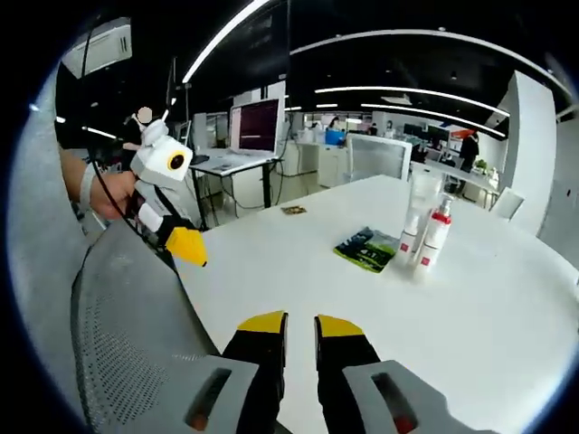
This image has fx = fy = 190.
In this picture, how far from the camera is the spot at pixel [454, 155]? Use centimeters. 283.9cm
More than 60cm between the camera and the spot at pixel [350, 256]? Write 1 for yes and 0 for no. 0
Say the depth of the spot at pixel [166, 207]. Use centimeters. 18.1cm
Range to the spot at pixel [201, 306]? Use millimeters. 255mm
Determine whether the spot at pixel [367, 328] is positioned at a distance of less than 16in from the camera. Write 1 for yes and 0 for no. 1
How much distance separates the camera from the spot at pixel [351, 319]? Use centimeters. 24.5cm
